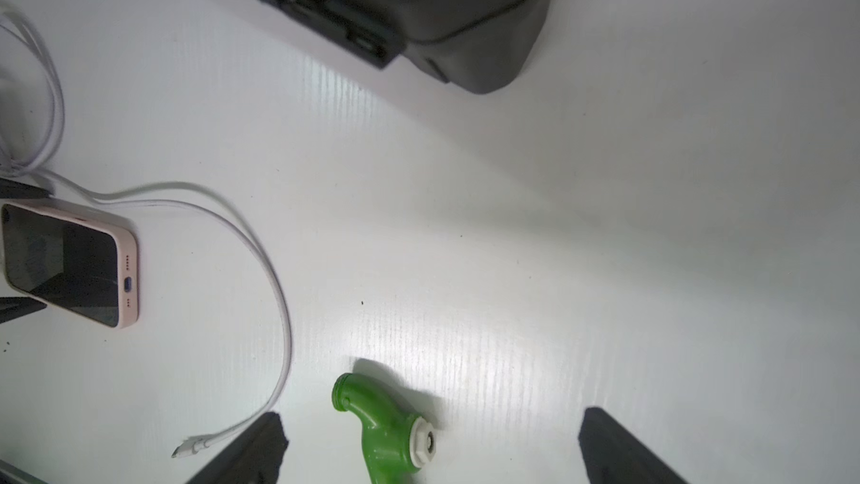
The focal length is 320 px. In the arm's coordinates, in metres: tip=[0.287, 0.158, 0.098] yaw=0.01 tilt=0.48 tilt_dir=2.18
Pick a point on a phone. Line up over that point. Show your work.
Phone: at (69, 257)
Spot straight below the gripper: (475, 332)
Offset right in the image ≈ -0.339 m
Offset up in the image ≈ 0.027 m
Image right, in the arm's axes = (cos(yaw), sin(yaw)) = (cos(0.01), sin(0.01)) = (1.000, 0.010)
Image up, in the arm's axes = (-sin(yaw), cos(yaw)) = (-0.010, 1.000)
Move = offset right × image right + offset up × image up = -0.339 × (1.000, 0.010) + 0.027 × (-0.010, 1.000) = (-0.339, 0.024) m
New position = tip + move = (0.287, 0.158) + (-0.339, 0.024) = (-0.052, 0.182) m
Length of the move = √((-0.339)² + 0.024²) = 0.340 m
Already lined up (within 0.02 m)? 0.340 ≥ 0.02, so no
